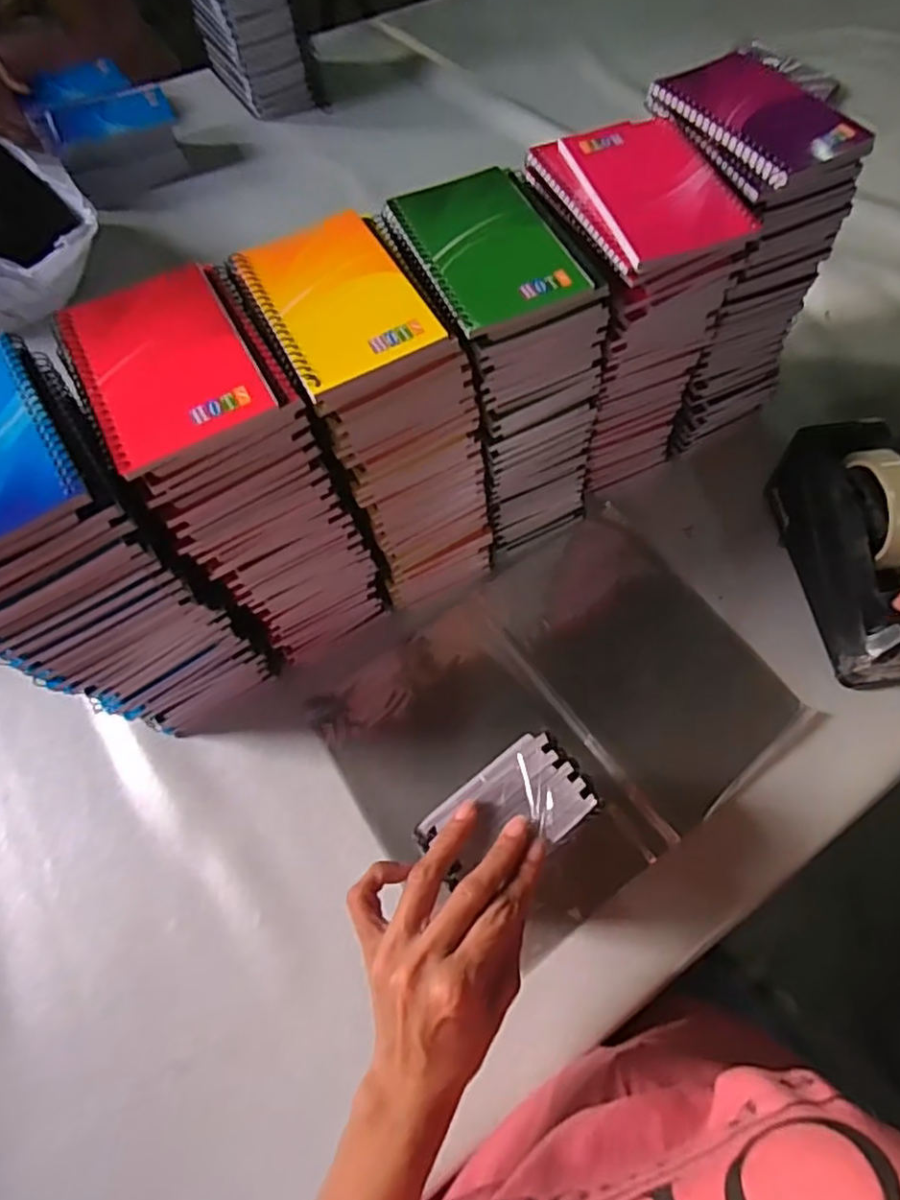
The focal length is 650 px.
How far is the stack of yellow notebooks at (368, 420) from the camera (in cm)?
47.2
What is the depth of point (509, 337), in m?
0.447
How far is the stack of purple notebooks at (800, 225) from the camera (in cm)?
53.6
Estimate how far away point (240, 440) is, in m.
0.403
